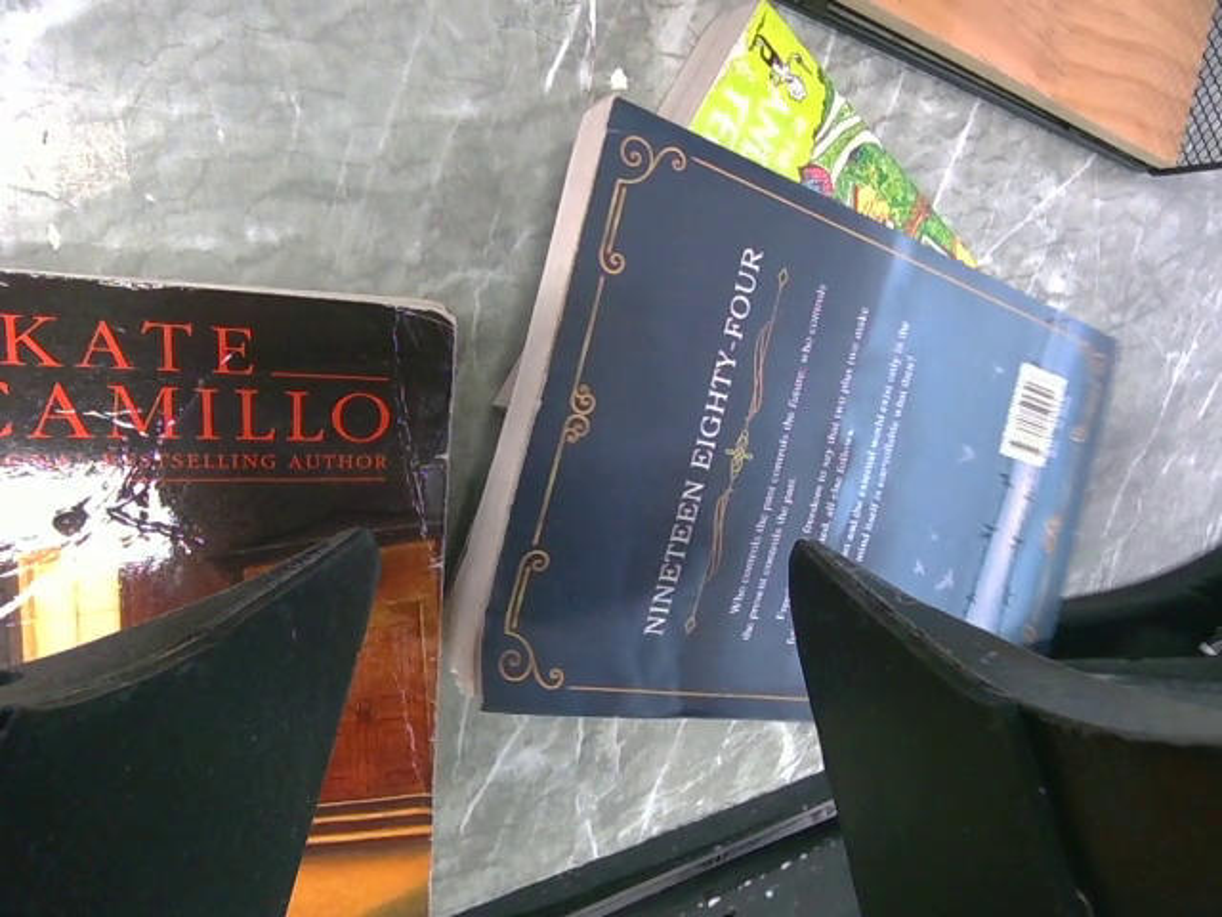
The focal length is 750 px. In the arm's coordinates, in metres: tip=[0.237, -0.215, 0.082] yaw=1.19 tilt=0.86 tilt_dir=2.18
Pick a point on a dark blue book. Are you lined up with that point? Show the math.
Dark blue book: at (757, 373)
Going straight down, the gripper lands at: (514, 518)
Offset right in the image ~ 0.068 m
Offset up in the image ~ 0.032 m
Image right, in the arm's axes = (cos(yaw), sin(yaw)) = (cos(1.19), sin(1.19)) = (0.372, 0.928)
Image up, in the arm's axes = (-sin(yaw), cos(yaw)) = (-0.928, 0.372)
Move = offset right * image right + offset up * image up = 0.068 * (0.372, 0.928) + 0.032 * (-0.928, 0.372) = (-0.004, 0.075) m
New position = tip + move = (0.237, -0.215) + (-0.004, 0.075) = (0.233, -0.140) m
Distance to move = sqrt((-0.004)**2 + 0.075**2) = 0.075 m
Lined up (within 0.02 m)? 0.075 >= 0.02, so no
